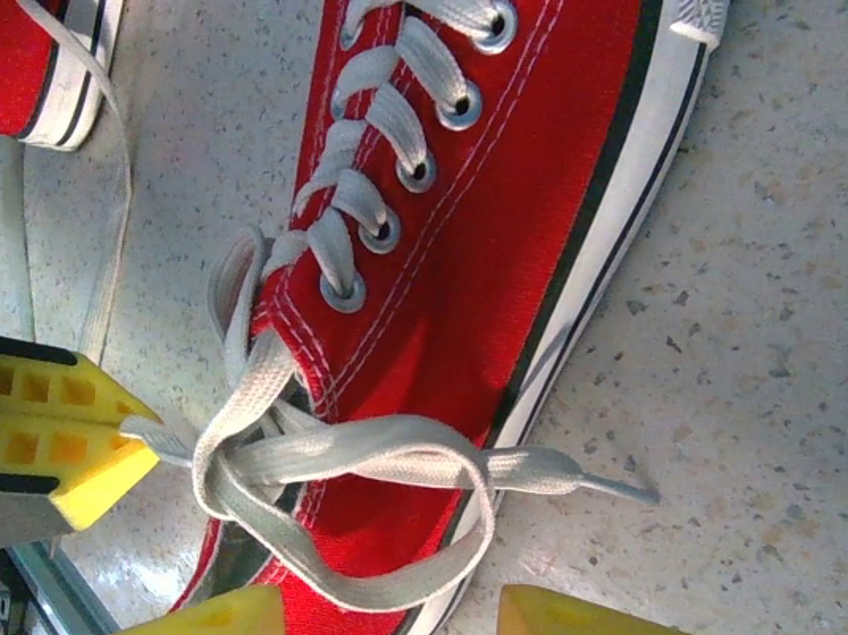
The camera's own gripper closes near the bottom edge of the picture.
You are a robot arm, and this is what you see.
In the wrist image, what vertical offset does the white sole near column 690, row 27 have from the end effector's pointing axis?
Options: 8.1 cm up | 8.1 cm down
8.1 cm up
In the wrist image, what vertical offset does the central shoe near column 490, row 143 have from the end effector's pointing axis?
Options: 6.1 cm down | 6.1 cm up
6.1 cm up
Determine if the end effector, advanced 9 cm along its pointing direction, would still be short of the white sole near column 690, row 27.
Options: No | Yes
No
